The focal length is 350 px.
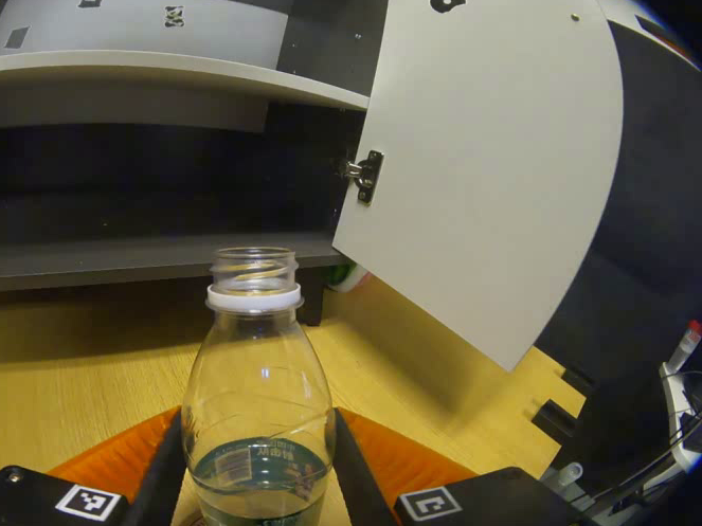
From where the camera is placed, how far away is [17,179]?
0.288 m

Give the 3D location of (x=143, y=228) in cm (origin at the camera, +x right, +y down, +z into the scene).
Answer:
(-21.3, -4.4, 30.2)

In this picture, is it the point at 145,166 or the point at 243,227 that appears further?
the point at 145,166

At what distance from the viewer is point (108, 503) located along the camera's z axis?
4.7 cm

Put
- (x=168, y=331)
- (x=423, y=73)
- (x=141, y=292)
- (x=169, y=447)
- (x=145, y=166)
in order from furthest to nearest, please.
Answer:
(x=145, y=166)
(x=141, y=292)
(x=168, y=331)
(x=423, y=73)
(x=169, y=447)

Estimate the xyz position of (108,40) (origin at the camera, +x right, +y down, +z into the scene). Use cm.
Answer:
(-31.1, -38.2, 29.0)

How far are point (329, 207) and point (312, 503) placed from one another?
33.5 cm

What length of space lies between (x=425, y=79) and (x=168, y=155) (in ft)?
1.260

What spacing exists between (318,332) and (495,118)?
32.9 cm

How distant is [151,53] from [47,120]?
286 millimetres

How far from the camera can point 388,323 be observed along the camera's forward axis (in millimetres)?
478

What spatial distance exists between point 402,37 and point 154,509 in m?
0.429

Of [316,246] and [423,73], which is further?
[316,246]

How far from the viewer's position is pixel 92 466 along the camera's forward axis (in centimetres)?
6.5

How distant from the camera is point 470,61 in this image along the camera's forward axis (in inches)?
9.15

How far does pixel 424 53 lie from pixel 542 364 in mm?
532

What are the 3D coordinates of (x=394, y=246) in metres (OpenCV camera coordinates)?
(0.041, -0.018, 0.311)

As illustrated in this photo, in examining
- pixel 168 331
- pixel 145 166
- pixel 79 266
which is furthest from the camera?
pixel 145 166

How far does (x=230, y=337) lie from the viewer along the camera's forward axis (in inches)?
4.06

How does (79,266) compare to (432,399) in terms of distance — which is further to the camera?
(432,399)

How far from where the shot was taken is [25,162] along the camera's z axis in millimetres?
287

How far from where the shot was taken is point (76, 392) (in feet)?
0.664

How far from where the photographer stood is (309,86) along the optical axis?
0.898ft
